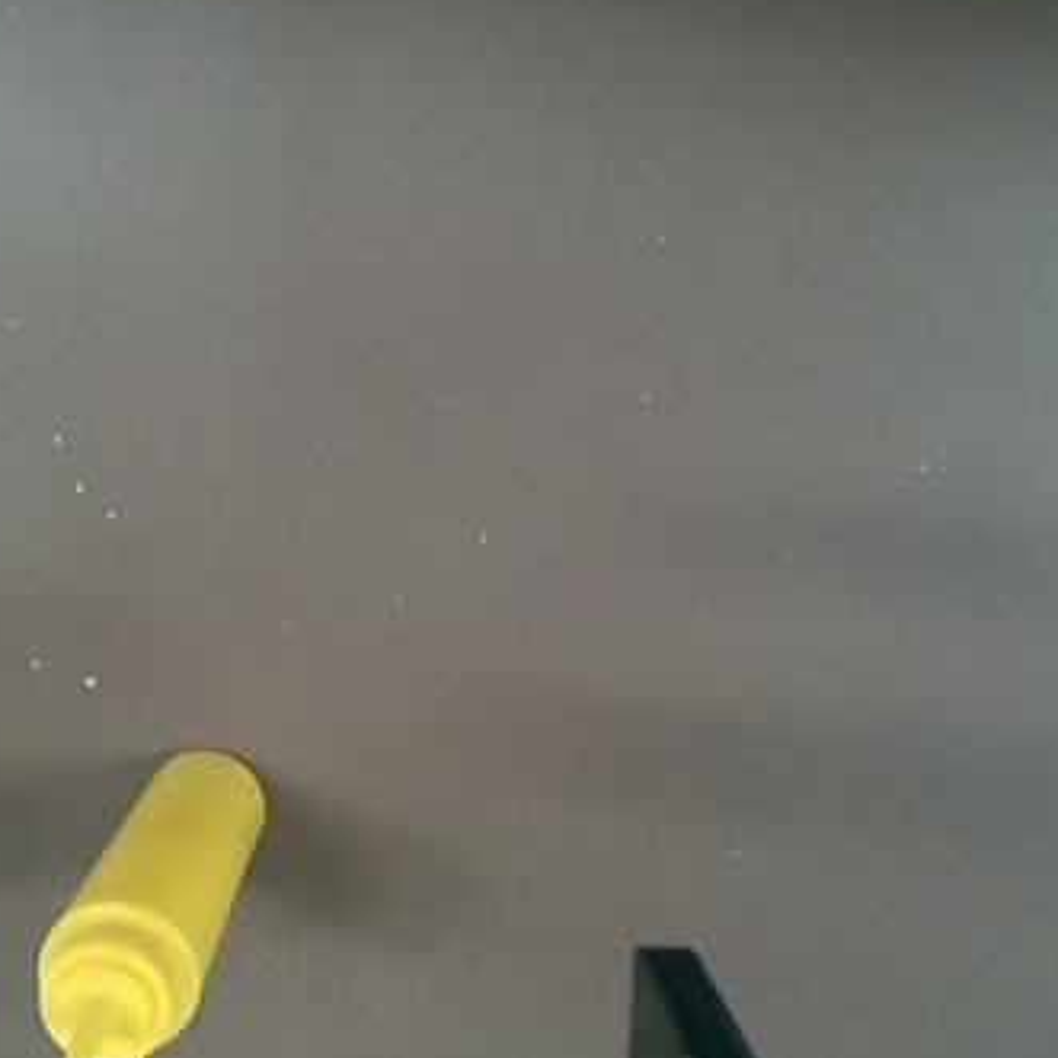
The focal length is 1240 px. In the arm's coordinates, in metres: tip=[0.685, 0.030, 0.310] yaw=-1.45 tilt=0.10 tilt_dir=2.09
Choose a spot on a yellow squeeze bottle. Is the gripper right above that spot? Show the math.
Yellow squeeze bottle: pixel (126, 950)
Where the gripper would land: (402, 555)
Error right in the picture ~ -0.071 m
Error up in the picture ~ -0.088 m
Picture right, in the arm's axes = (cos(yaw), sin(yaw)) = (cos(-1.45), sin(-1.45)) = (0.121, -0.993)
Picture up, in the arm's axes = (-sin(yaw), cos(yaw)) = (0.993, 0.121)
Move = error right * picture right + error up * picture up = -0.071 * (0.121, -0.993) + (-0.088) * (0.993, 0.121) = (-0.096, 0.060) m
Target = tip + move = (0.685, 0.030) + (-0.096, 0.060) = (0.589, 0.090) m
Distance to move = sqrt((-0.096)**2 + 0.060**2) = 0.113 m
Lined up (within 0.02 m)? 0.113 >= 0.02, so no
